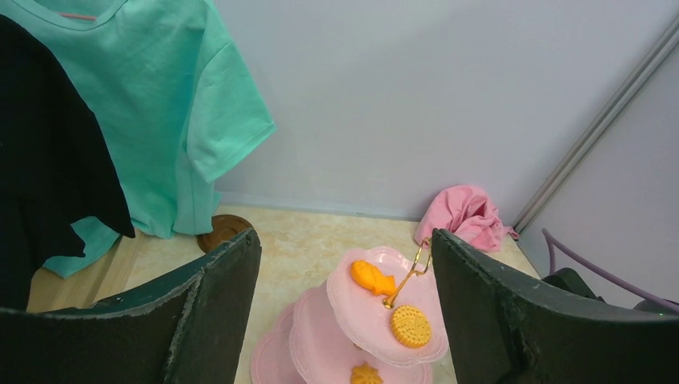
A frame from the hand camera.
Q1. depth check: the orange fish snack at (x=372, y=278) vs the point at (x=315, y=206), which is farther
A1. The point at (x=315, y=206).

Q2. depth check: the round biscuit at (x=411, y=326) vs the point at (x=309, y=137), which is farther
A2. The point at (x=309, y=137).

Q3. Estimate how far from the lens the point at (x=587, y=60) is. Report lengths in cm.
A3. 72.4 centimetres.

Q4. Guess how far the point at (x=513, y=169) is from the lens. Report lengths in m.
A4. 0.886 metres.

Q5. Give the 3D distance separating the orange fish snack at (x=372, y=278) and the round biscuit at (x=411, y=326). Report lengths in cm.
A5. 6.8 centimetres.

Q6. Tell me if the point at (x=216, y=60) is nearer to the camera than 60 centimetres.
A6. Yes.

